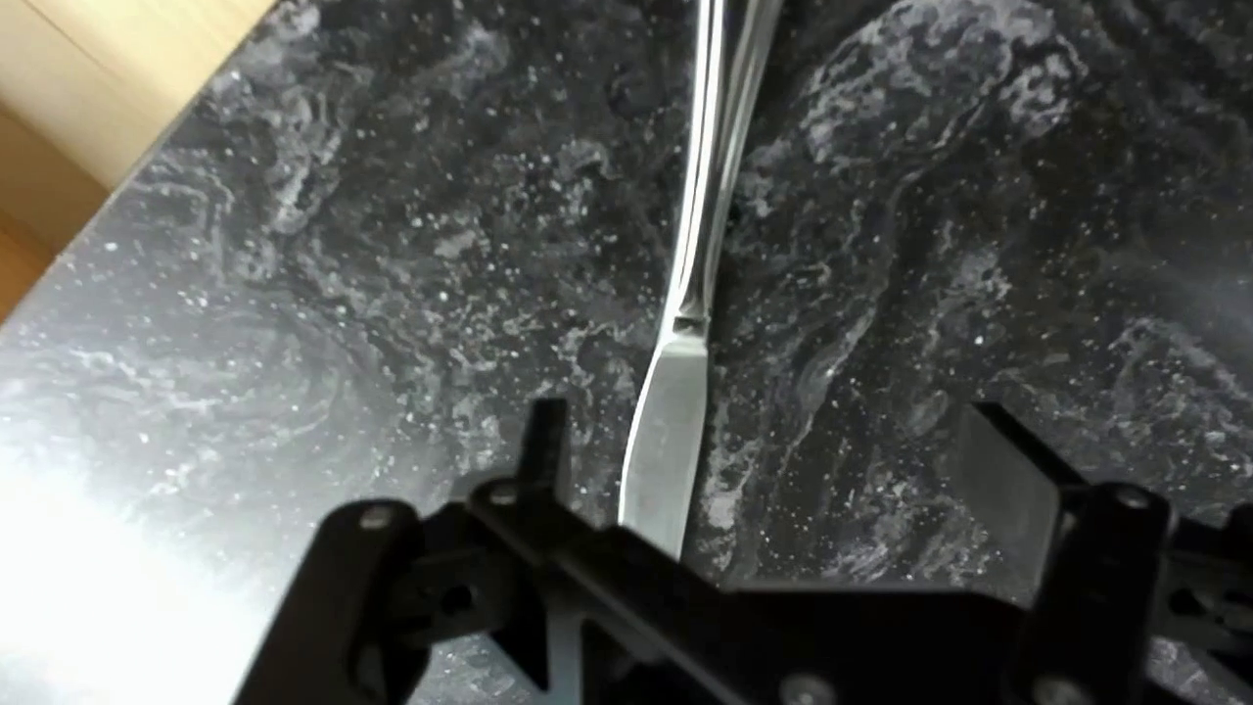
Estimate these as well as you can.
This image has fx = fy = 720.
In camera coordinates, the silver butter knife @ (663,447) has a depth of 0.202m.
